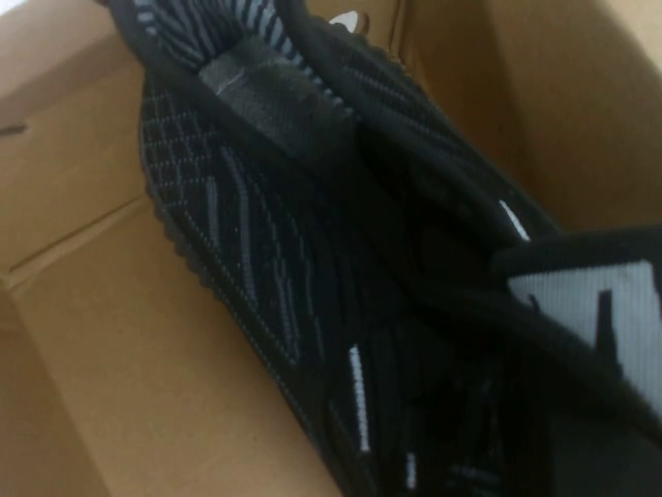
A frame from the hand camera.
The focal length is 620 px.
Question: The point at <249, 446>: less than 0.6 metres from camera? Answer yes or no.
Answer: yes

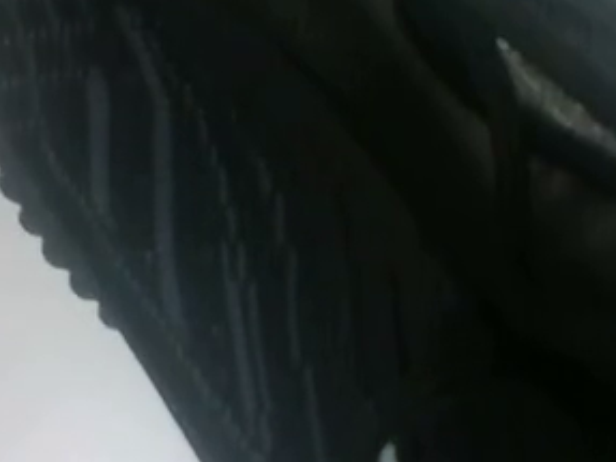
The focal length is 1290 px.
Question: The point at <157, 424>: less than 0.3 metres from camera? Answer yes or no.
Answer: no

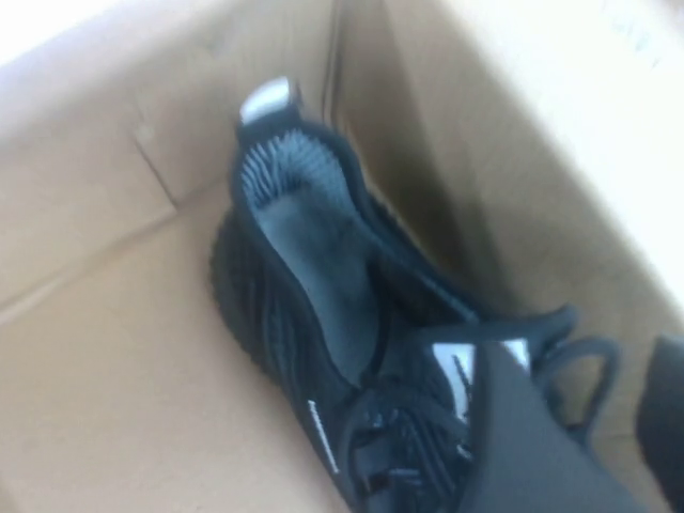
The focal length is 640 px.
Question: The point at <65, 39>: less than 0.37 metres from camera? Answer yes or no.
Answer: yes

